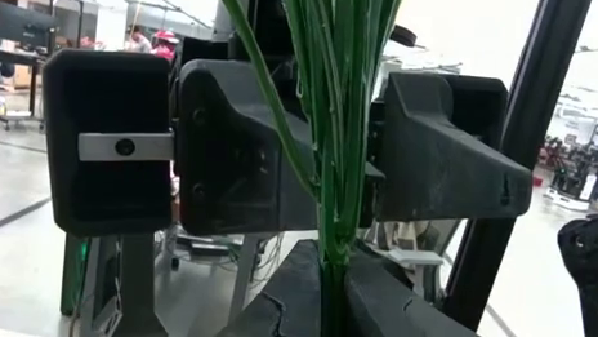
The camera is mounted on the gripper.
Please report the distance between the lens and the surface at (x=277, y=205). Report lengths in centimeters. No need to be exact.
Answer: Roughly 13 centimeters.
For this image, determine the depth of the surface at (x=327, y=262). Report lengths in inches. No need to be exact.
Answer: 4 inches.
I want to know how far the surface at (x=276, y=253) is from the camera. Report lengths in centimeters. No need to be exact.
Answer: I'd say 284 centimeters.
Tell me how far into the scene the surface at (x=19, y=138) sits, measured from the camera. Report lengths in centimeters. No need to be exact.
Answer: The surface at (x=19, y=138) sits about 469 centimeters away.
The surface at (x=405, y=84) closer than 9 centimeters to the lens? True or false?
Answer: false
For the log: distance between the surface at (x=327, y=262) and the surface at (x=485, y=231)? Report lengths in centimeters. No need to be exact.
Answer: My estimate is 38 centimeters.
